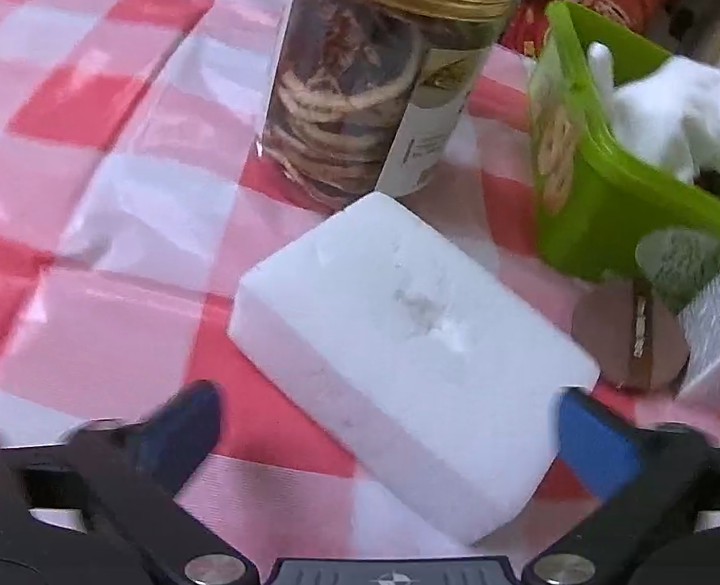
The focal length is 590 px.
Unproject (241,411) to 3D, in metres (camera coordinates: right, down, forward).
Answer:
(-0.036, 0.036, 0.177)

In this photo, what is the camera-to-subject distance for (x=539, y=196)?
0.915ft

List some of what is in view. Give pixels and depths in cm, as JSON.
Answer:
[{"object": "white sponge", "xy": [409, 334], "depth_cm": 16.7}]

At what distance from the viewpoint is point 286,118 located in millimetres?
221

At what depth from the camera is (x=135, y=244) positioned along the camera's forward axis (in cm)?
20.4

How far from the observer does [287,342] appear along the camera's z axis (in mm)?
167

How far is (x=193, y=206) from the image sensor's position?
0.224m

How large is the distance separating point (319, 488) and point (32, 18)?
297mm

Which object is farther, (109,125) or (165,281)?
(109,125)

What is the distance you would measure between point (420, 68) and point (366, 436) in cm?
12.1

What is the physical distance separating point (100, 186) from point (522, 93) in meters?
0.275

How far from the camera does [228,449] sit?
168mm

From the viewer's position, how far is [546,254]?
0.256 meters

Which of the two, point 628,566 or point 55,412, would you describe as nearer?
point 628,566

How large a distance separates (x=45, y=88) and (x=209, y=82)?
8.3cm

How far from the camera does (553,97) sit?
29.8 centimetres

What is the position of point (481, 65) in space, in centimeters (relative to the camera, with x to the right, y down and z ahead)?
(4.5, -8.4, 20.6)

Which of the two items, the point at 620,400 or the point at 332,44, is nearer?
the point at 332,44
